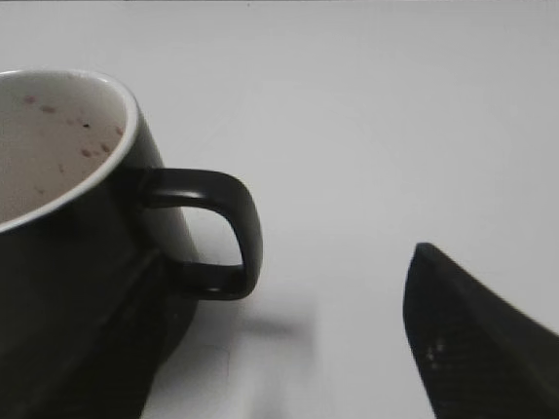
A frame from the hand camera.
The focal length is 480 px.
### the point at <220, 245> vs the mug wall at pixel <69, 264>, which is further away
The point at <220, 245>.

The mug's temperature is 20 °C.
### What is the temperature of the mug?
The mug's temperature is 20 °C.

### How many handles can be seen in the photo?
There is one handle in view.

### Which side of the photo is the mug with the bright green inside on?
The mug is on the left, but its inside is pale or whitish with reddish-brown spots, not bright green.

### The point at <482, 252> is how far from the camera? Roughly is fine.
Roughly 20 centimetres.

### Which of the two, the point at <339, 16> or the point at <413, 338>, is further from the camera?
The point at <339, 16>.

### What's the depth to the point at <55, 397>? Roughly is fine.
Roughly 7 centimetres.

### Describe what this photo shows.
A dark mug with a pale inside and rim stands at the left on a plain whitish surface, partly cut off by the edge of the photo. There are some reddish-brown spots inside it. Blurry dark shapes, likely the gripper's fingers, show at the lower left and lower right.

